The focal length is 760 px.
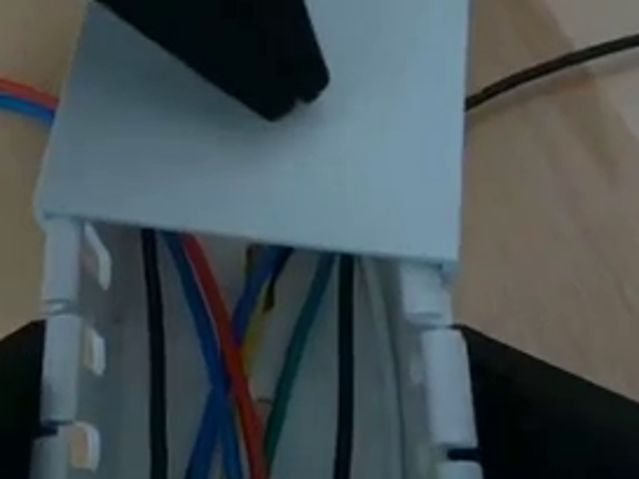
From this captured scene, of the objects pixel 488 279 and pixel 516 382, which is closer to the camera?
pixel 516 382

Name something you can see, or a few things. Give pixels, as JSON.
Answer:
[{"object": "cables", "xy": [230, 426]}]

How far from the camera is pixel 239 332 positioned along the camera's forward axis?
128mm

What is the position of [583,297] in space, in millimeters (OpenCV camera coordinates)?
(44, 10, 140)

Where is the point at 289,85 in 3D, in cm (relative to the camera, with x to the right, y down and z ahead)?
(-0.4, -1.9, 9.2)

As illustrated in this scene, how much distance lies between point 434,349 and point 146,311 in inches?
2.09

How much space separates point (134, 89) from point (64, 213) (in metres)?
0.019

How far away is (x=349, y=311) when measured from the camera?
0.132m

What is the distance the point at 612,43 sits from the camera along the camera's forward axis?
0.509 feet

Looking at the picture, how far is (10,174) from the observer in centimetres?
14.4

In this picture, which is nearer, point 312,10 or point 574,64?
point 312,10

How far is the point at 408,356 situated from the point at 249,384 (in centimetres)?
4.0

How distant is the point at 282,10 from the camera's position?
0.277ft

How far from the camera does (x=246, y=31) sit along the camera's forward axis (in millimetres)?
85

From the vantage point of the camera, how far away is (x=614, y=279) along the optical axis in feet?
0.462

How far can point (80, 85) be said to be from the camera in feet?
0.321

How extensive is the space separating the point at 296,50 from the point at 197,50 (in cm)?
1.2

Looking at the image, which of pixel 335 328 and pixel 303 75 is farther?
pixel 335 328
